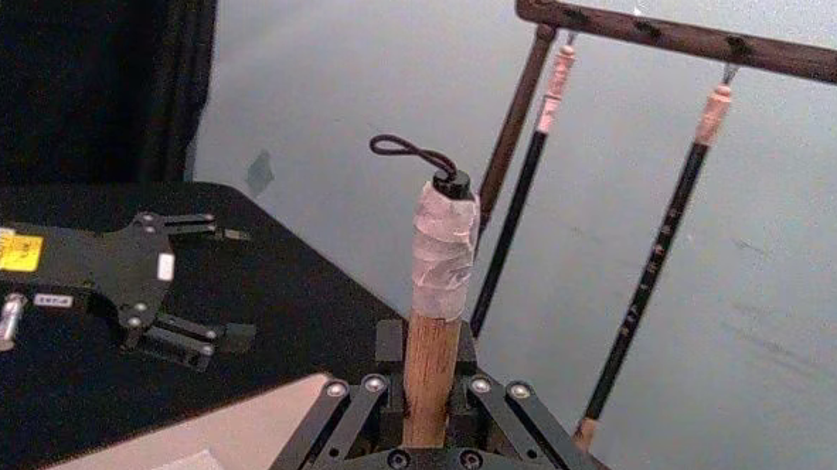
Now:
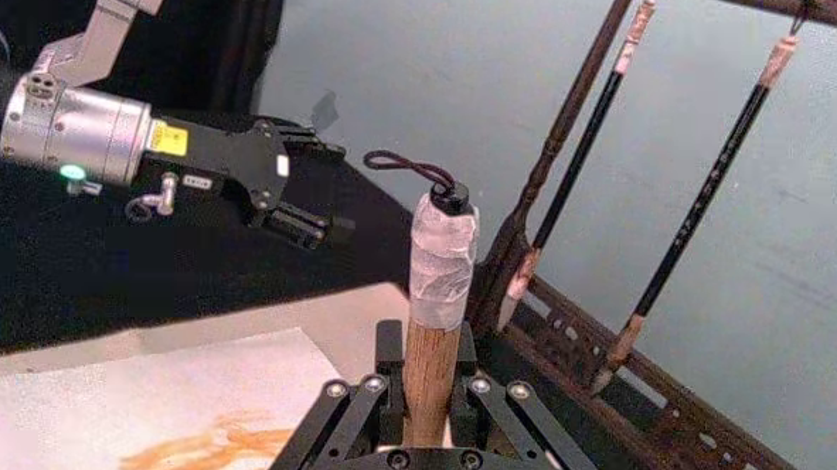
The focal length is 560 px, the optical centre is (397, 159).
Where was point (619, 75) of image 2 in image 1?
[543, 136]
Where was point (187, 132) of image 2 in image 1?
[42, 239]
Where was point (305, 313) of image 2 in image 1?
[213, 430]
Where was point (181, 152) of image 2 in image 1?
[31, 266]
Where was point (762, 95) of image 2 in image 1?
[701, 155]
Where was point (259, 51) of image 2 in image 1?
[190, 112]
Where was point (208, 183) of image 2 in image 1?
[69, 300]
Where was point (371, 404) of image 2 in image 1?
on the gripper
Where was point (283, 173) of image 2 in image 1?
[166, 276]
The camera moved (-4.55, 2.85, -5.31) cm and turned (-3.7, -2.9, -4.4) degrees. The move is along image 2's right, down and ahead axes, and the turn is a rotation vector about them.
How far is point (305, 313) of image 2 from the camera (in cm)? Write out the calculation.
Same point in image 1: (213, 430)
Lens distortion: small
Corrected for the turn = (213, 430) rotated by (3.7, 2.9, 4.4) degrees = (231, 370)
Shift in x = 231 − 305 = -74 px
Pixels from centre = 231 − 397 = -166 px
Depth = (focal length × move right − pixels from centre × move ahead) / shift = (560 × (-4.55) − (-166) × (-5.31)) / (-74) = (-2548 − 881.46) / (-74) = -3429.46 / (-74) = 46.3 cm
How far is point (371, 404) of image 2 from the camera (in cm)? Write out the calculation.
Same point in image 1: it moves with the camera, so can't triangulate
Depth by eye ≈ 12.6 cm
